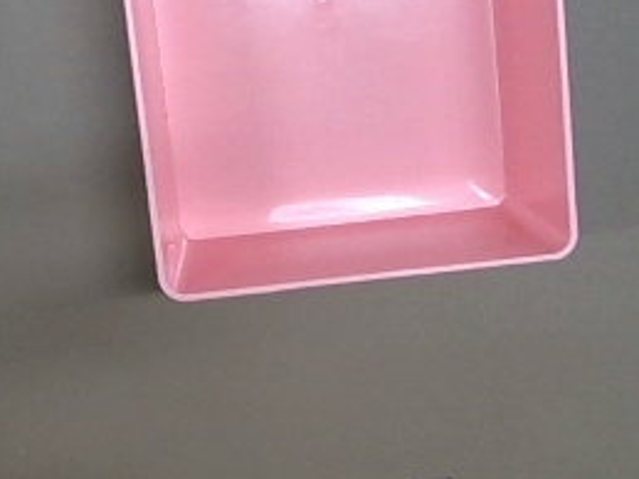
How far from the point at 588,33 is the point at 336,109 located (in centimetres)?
17.1

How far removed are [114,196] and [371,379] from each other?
0.219 metres

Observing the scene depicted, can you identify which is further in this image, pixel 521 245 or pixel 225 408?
pixel 225 408

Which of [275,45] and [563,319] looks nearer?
[275,45]

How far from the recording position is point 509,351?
2.273 ft

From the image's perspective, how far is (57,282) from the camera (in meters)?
0.646

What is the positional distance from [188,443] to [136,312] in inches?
4.06

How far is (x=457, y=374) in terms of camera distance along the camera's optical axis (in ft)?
2.274

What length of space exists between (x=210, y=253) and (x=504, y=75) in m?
0.221

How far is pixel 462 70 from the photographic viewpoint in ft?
2.087

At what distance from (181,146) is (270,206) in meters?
0.072

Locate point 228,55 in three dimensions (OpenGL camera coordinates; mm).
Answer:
(-60, 121, -617)

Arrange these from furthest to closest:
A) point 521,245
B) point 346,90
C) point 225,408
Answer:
point 225,408
point 346,90
point 521,245

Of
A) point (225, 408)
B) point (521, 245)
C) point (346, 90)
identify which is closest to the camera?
point (521, 245)

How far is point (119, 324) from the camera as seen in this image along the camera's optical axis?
658 millimetres

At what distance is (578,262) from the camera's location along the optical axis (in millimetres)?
681

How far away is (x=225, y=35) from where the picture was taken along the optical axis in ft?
2.014

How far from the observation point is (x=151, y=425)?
2.230 feet

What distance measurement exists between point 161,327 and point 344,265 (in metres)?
0.153

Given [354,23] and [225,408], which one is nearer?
[354,23]

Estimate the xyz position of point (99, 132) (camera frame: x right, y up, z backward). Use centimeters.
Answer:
(-14.6, 7.1, -62.2)

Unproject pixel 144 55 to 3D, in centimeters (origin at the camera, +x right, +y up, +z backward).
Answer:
(-10.4, 10.9, -55.4)

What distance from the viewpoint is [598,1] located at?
636 millimetres
